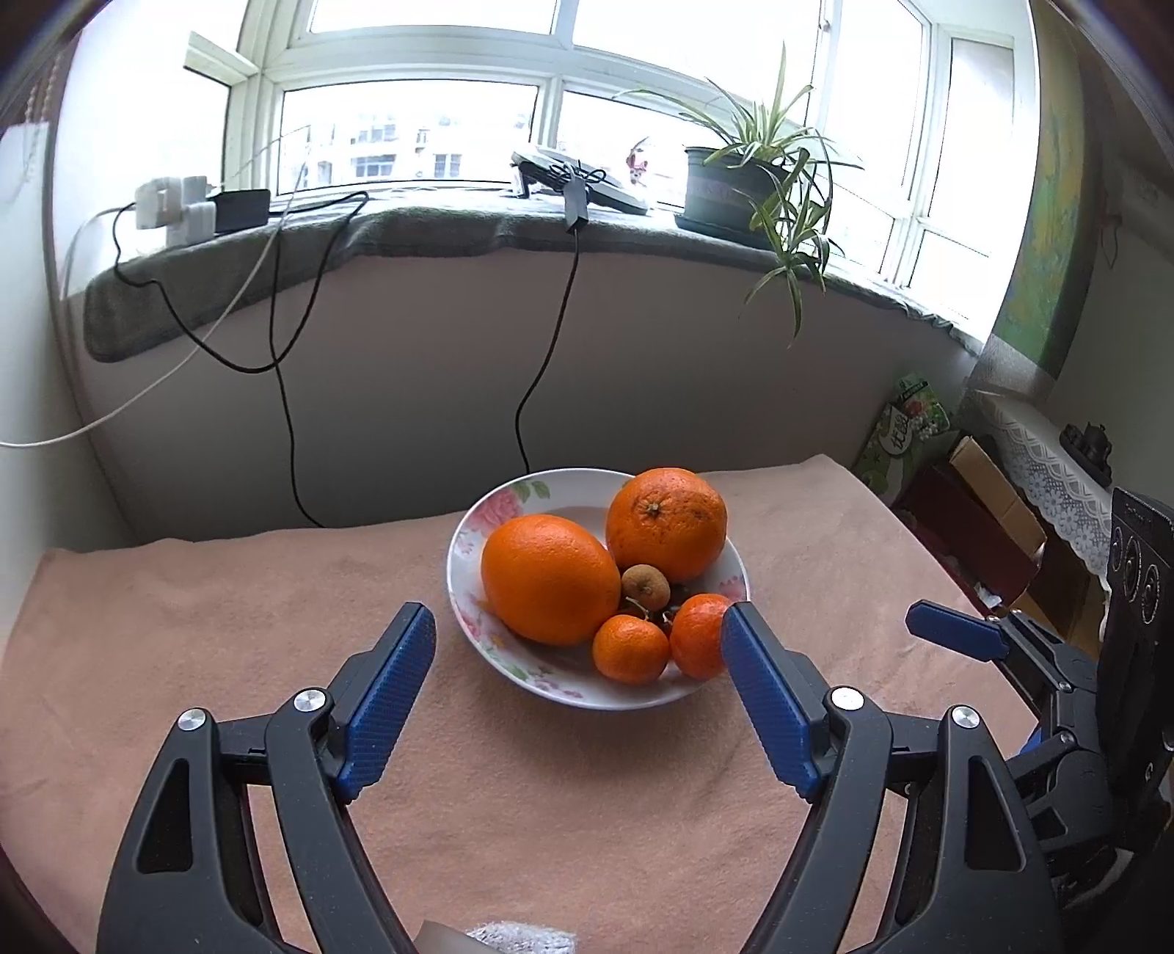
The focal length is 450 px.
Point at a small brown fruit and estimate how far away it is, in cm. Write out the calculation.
Location: (642, 584)
Edge pixels: (624, 572), (668, 599)
Apparent size = sqrt((668 - 624)^2 + (599 - 572)^2) = 52 px
Real size ≈ 2.7 cm
Depth = focal length * real size / apparent size = 450 * 2.7 / 52 = 23.4 cm
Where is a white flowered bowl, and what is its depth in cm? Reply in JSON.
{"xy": [580, 494], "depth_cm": 31.5}
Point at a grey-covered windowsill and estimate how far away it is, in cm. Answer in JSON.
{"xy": [405, 223], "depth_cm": 29.9}
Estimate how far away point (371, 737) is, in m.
0.070
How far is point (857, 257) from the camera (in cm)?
143.3
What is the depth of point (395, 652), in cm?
9.0
